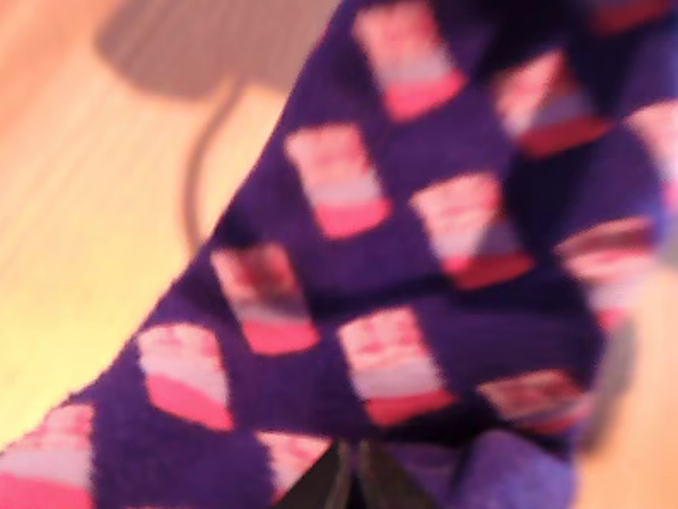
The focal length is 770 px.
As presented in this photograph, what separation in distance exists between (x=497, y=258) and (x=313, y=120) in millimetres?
46

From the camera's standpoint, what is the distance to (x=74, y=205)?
166 mm

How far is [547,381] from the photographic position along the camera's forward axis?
143 mm

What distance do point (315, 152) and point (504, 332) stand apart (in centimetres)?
5.2

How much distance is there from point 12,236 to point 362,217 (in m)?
0.071

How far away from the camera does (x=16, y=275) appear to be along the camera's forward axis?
6.04 inches

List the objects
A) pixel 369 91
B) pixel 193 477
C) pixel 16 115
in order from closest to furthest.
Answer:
1. pixel 193 477
2. pixel 369 91
3. pixel 16 115

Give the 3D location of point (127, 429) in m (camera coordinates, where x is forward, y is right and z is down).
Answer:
(0.130, -0.036, 0.030)

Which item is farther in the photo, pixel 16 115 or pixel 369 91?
pixel 16 115

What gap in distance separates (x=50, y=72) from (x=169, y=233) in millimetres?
50

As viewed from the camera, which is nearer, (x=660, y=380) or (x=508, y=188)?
(x=508, y=188)

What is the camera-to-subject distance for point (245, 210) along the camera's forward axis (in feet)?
0.528

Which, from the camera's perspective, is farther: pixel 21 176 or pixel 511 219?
pixel 21 176

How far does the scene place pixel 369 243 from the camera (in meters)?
0.151

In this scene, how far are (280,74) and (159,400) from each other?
101 millimetres

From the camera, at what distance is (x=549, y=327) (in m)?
0.144

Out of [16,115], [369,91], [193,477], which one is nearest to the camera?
[193,477]

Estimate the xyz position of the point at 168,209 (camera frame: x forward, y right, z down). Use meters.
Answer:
(0.172, -0.038, -0.010)

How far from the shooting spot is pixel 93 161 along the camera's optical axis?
0.568 feet

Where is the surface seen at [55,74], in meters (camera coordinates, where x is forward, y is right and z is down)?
(0.183, -0.066, -0.042)

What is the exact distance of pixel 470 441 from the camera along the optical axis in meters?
0.146

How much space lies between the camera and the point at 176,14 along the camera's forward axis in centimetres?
20.4

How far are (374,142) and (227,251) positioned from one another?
0.122 ft
